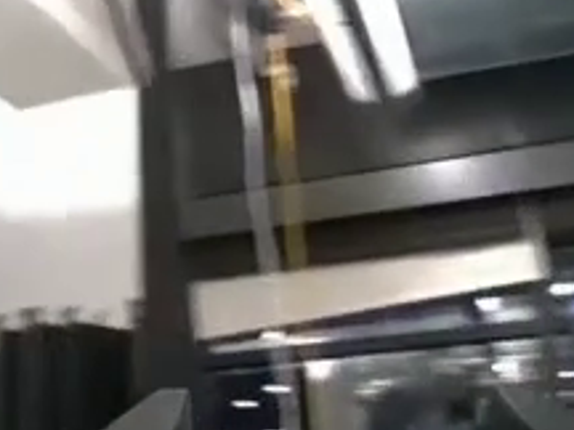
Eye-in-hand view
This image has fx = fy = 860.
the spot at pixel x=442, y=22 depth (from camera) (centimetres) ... 332.7
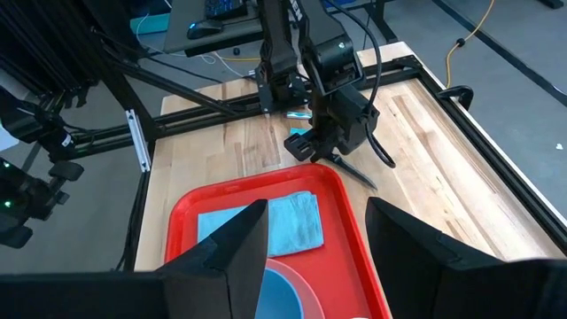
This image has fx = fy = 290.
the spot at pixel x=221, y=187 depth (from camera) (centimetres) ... 61.3
